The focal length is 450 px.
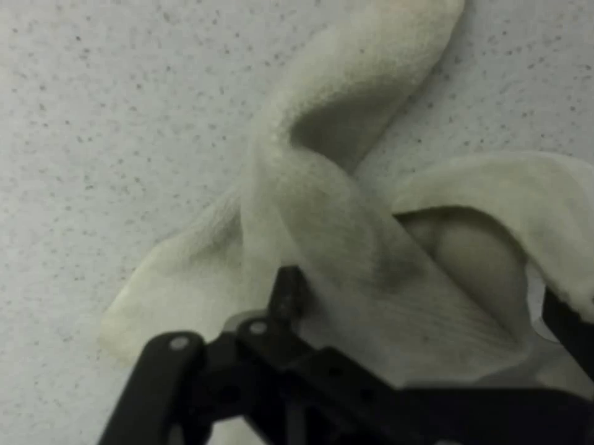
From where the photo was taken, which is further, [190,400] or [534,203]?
[534,203]

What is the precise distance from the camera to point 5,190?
0.179 meters

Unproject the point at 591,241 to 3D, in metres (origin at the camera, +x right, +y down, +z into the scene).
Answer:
(0.097, 0.006, 0.143)

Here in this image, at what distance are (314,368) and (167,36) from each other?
0.116 meters

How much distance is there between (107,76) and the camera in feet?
0.517

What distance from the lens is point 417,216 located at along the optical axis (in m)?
0.168

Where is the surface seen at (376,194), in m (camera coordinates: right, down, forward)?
(0.031, -0.011, 0.177)

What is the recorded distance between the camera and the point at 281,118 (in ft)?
0.463

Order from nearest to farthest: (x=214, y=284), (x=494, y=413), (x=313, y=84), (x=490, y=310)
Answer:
1. (x=494, y=413)
2. (x=313, y=84)
3. (x=490, y=310)
4. (x=214, y=284)

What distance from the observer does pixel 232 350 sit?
0.116 meters

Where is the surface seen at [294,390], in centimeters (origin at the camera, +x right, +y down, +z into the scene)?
(0.0, 3.5, 9.3)

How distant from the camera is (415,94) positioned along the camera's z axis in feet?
0.518

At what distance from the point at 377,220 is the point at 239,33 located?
7.6 centimetres

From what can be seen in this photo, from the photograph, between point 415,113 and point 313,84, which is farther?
point 415,113

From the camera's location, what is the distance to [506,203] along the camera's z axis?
0.482 ft

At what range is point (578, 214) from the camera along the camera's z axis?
0.146 metres

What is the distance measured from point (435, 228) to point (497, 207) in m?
0.024

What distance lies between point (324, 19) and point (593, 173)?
4.64 inches

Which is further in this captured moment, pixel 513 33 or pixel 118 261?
pixel 118 261

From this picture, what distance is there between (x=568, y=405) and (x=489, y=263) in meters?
0.075

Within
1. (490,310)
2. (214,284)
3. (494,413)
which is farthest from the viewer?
(214,284)

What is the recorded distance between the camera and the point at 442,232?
6.41 inches

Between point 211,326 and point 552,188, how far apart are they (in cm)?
14.4
